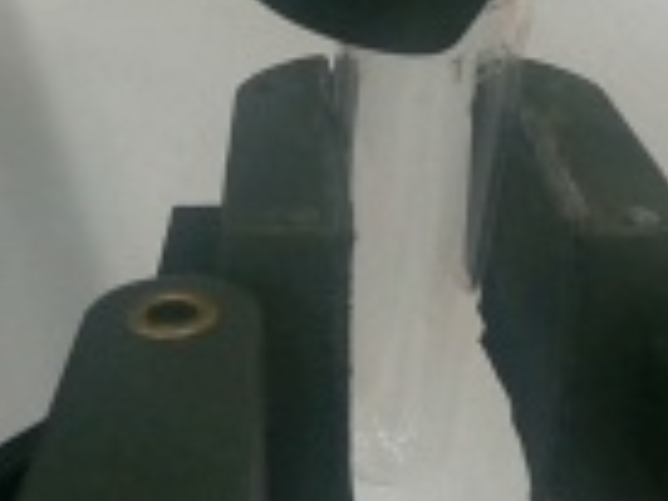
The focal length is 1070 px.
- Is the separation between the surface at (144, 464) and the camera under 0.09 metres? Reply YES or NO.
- YES
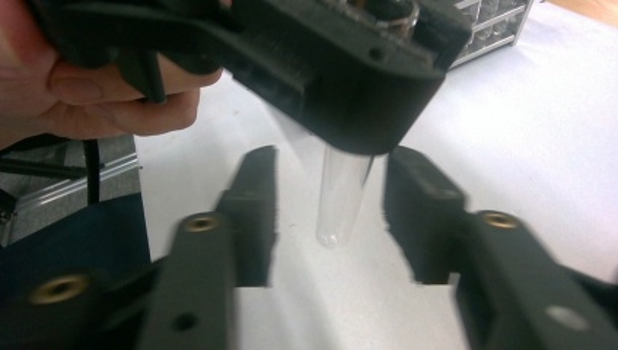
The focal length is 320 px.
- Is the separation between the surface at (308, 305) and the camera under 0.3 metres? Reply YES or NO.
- YES
